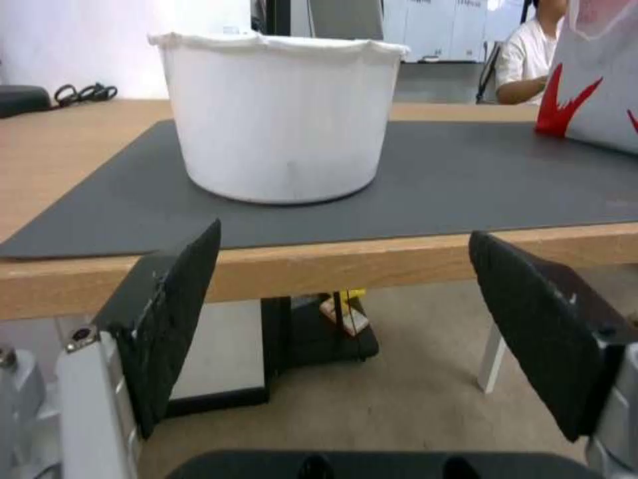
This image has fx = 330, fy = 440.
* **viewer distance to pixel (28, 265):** 208 millimeters.
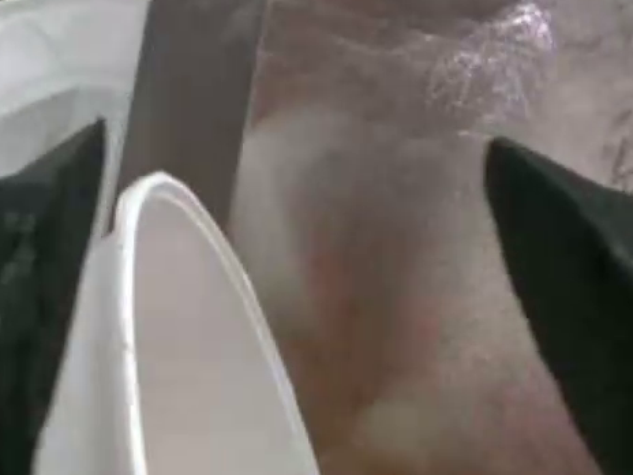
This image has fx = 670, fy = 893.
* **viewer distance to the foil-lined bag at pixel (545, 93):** 293 millimeters.
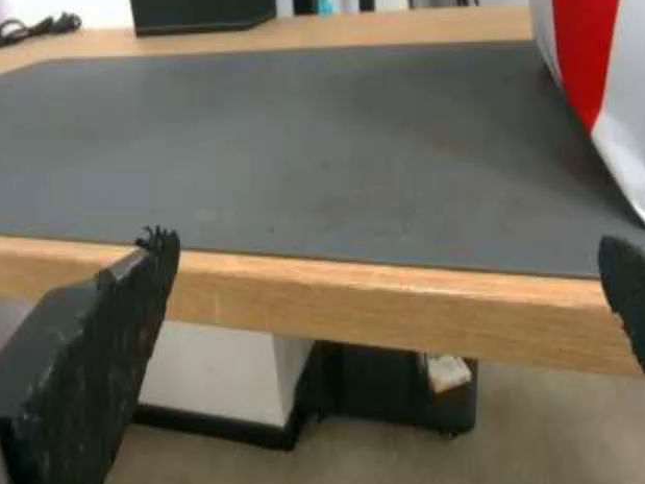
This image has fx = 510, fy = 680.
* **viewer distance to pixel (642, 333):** 106 millimeters.
